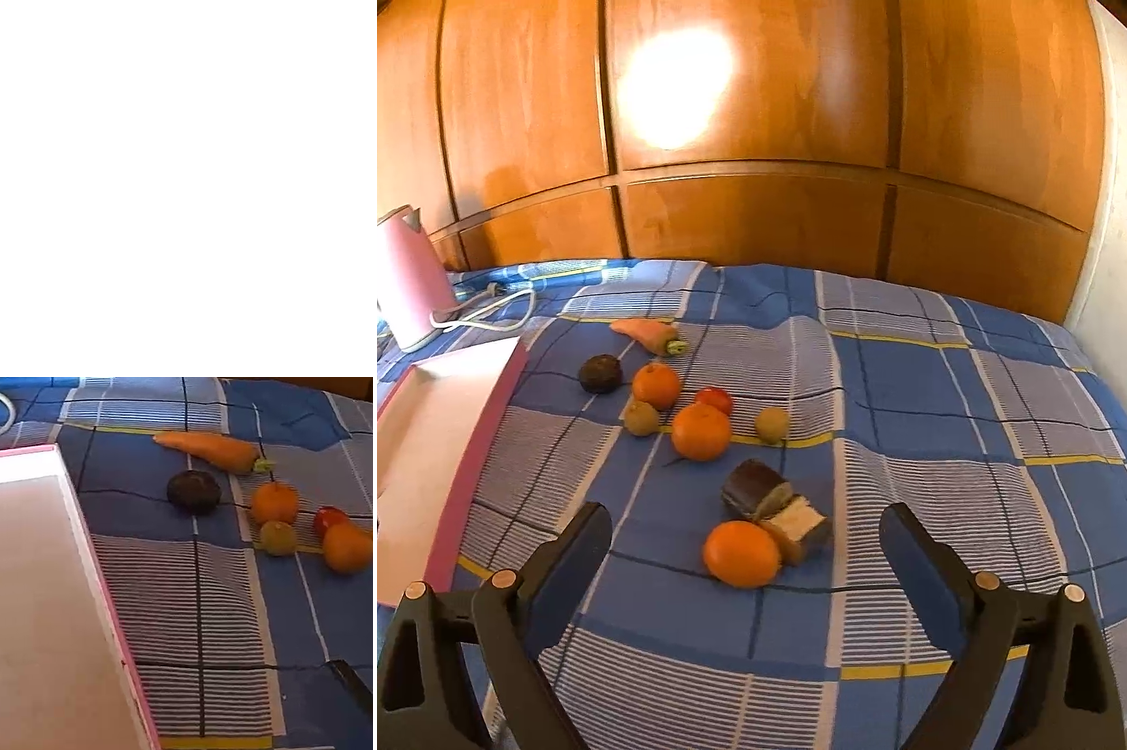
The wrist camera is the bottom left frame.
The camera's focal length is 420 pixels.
Of the checked cloth located at [209, 580] and the dark fruit located at [194, 492], which sits deeper in the scene?
(1) the checked cloth (2) the dark fruit
2
From the checked cloth located at [209, 580], how far is the carrot located at [209, 450]?
(1) 100mm (2) 150mm
2
Give the depth of the carrot located at [209, 450] relative to the camera.
(1) 758mm (2) 374mm
2
Determine the physical width of the dark fruit located at [194, 492].
(1) 44mm (2) 21mm
1
